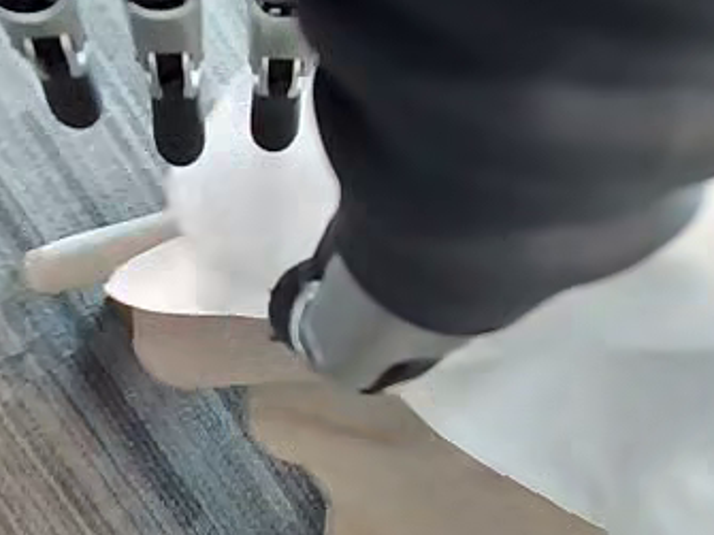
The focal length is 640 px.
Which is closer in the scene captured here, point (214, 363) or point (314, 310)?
point (314, 310)

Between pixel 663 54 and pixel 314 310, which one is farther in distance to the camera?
pixel 314 310

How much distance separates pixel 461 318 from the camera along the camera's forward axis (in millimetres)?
78

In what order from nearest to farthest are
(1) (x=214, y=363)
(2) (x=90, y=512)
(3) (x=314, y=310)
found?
(3) (x=314, y=310) < (1) (x=214, y=363) < (2) (x=90, y=512)

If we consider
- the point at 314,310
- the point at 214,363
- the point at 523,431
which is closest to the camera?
the point at 314,310

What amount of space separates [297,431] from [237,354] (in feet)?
0.213

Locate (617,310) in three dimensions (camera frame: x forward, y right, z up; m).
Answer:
(0.190, 0.069, -0.011)

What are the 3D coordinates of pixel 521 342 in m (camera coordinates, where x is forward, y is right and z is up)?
(0.208, 0.049, -0.022)

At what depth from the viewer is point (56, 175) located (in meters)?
0.544

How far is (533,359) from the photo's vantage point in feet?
0.682

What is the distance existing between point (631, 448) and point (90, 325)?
477 millimetres

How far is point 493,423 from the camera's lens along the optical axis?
22.2cm

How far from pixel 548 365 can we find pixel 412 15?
0.169m

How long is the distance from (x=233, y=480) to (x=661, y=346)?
50.7 cm

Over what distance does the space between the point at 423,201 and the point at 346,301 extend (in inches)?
1.03

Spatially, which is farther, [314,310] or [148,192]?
[148,192]

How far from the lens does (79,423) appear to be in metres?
0.543

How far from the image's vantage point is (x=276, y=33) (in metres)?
0.132

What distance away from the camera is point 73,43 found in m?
0.137

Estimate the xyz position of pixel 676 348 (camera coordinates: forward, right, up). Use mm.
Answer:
(184, 81, -20)

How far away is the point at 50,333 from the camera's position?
20.99 inches

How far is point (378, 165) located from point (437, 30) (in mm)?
17

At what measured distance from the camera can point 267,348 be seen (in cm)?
35.2
